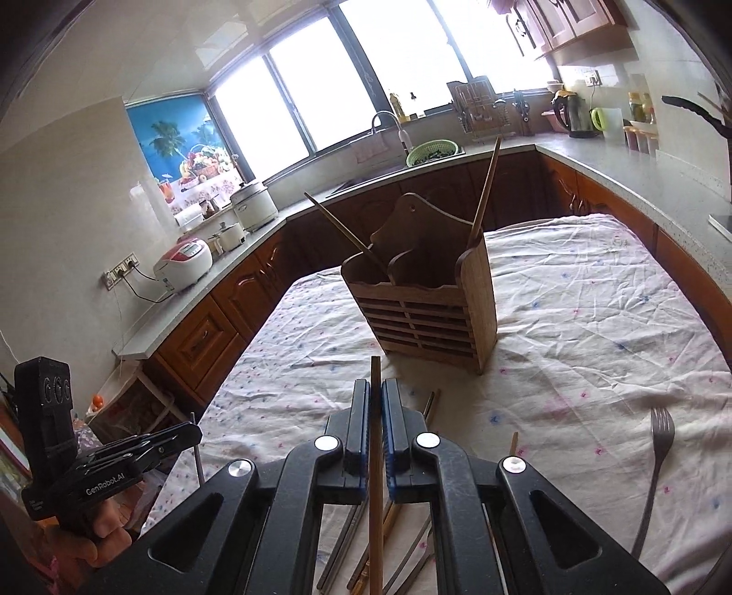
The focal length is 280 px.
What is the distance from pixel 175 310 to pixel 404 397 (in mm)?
1089

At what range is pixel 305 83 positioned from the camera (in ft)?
5.218

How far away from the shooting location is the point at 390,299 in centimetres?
29.4

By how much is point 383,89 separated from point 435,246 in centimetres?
195.3

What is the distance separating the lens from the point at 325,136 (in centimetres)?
187.1

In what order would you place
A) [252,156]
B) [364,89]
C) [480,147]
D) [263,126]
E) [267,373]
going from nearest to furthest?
[267,373]
[480,147]
[364,89]
[263,126]
[252,156]

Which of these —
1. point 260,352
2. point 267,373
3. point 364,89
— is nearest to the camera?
point 267,373

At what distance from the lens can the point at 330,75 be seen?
1524mm

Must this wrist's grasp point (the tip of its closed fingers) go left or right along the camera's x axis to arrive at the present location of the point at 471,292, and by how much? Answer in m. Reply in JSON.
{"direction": "right", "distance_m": 0.087}

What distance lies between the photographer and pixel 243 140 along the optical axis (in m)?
1.976

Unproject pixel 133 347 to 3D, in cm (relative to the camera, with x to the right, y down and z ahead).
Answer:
(-102.2, 14.3, 88.3)

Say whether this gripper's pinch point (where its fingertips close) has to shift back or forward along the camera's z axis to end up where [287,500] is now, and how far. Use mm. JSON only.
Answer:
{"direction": "back", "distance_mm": 73}

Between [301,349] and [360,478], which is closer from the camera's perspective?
[360,478]

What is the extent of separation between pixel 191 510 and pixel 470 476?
2.92 inches

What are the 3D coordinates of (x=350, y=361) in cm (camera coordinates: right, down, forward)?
(-3.0, 6.6, 39.0)

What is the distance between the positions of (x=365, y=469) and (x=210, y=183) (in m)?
2.401

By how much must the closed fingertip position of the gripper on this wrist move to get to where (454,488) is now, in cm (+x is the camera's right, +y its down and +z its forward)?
(2.0, 0.8, -6.9)

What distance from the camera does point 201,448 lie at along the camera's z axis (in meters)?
0.350

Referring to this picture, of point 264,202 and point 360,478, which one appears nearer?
point 360,478

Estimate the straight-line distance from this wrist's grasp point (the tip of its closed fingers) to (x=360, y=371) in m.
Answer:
0.241

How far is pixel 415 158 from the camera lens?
1429mm

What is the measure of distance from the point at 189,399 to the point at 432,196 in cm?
144.0

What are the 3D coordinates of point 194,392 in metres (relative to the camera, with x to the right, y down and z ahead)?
(-0.708, 0.309, 0.932)

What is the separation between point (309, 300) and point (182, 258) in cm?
93.2

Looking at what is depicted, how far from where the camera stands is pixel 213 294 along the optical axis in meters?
1.087

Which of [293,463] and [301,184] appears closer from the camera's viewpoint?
[293,463]

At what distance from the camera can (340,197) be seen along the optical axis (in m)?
1.401
